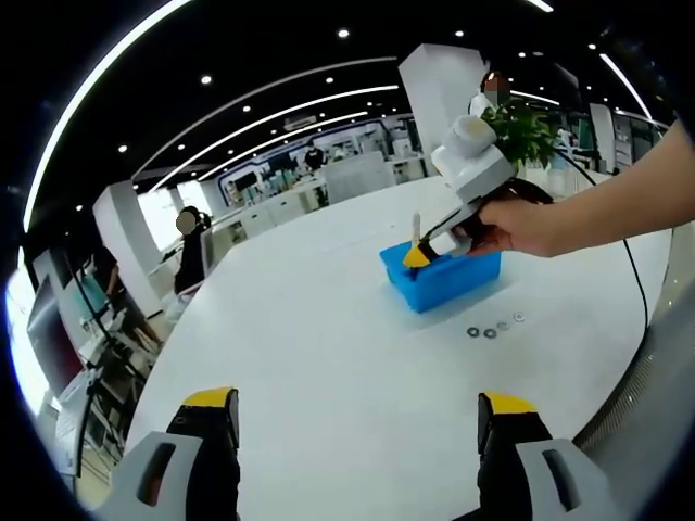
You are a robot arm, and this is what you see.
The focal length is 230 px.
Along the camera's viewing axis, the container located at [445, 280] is 11.2 in out.
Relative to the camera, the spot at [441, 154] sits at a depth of 7.5 in.
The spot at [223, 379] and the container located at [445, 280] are 14.4 in apart.
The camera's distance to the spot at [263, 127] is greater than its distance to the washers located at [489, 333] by 149.3 in.
